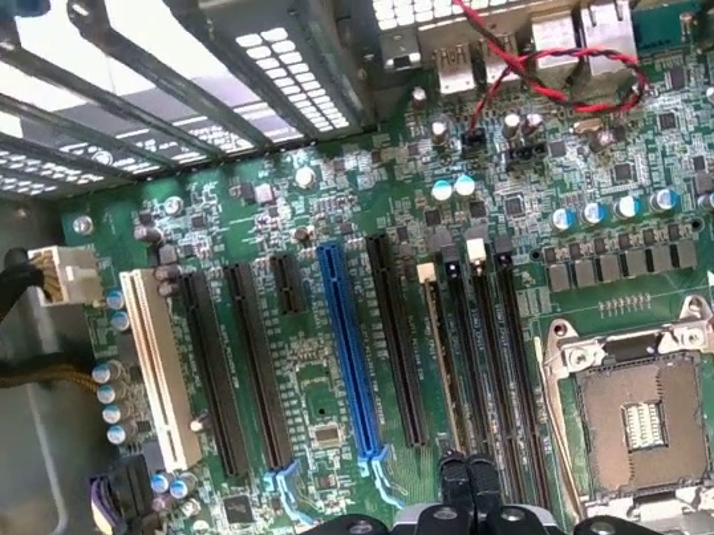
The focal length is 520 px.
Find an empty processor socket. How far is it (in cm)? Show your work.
Pixel: (646, 422)
Opposite edges: (635, 362), (656, 490)
Size in the image = √((656 - 635)² + (490 - 362)²) = 130 px
Physical size ≈ 5.6 cm
Distance = focal length × physical size / size in the image = 520 × 5.6 / 130 = 22.4 cm
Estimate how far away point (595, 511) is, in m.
0.223
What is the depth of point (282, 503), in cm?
23.3
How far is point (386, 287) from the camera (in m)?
0.212
